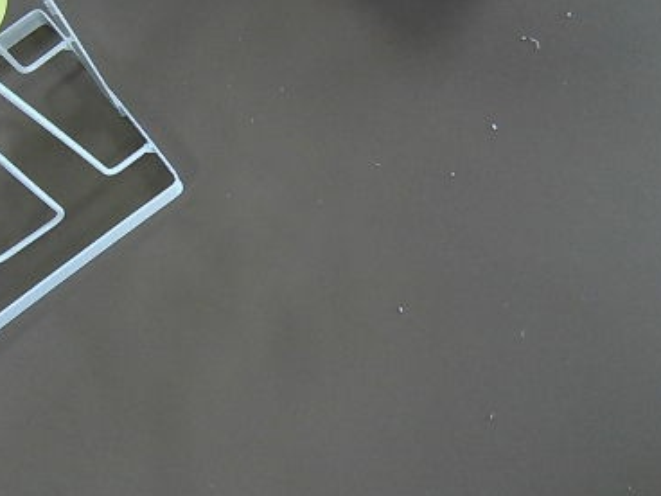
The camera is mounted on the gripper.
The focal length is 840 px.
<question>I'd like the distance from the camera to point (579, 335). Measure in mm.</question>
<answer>415 mm</answer>
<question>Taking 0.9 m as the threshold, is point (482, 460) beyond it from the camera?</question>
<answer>no</answer>
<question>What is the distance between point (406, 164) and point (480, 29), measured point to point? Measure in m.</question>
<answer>0.089 m</answer>
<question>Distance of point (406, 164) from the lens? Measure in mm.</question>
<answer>437 mm</answer>
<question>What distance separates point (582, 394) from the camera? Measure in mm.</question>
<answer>407 mm</answer>
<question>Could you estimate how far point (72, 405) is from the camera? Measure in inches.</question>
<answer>16.0 in</answer>
